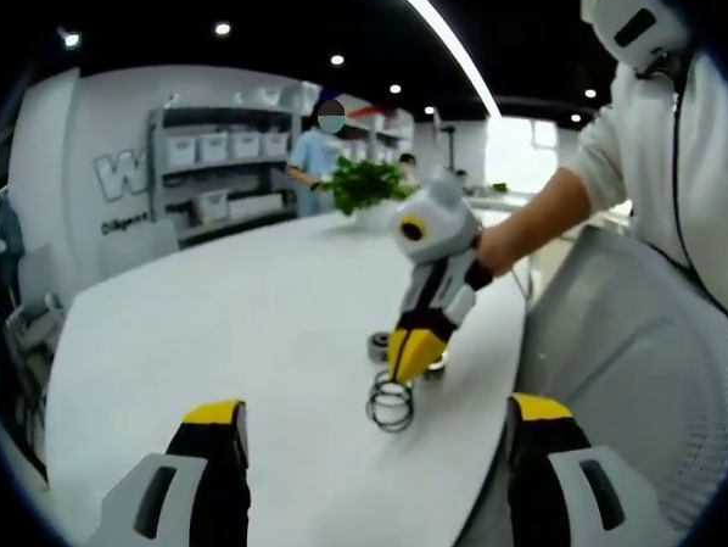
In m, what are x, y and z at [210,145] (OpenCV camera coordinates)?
(-1.313, -1.093, 1.727)

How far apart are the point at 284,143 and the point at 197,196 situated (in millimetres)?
986

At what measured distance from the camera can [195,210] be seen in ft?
6.800

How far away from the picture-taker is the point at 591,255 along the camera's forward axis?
269 mm

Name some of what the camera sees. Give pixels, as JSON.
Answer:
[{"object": "rings", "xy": [390, 405]}]

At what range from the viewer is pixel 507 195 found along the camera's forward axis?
12.746 feet

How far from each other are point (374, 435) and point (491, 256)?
21.8 centimetres

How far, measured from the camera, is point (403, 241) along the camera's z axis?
0.258m

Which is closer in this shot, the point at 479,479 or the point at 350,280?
the point at 479,479

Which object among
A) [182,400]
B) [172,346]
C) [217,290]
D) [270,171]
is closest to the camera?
[182,400]

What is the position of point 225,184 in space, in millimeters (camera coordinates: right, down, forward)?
(-1542, -997, 2479)

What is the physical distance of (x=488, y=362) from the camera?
0.925ft

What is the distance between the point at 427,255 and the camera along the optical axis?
25.7cm

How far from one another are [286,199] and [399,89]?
10.542ft

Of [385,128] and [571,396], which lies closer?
[571,396]

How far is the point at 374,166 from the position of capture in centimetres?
93.1

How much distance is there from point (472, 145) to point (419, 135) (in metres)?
1.190

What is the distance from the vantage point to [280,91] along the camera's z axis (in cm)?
234.3
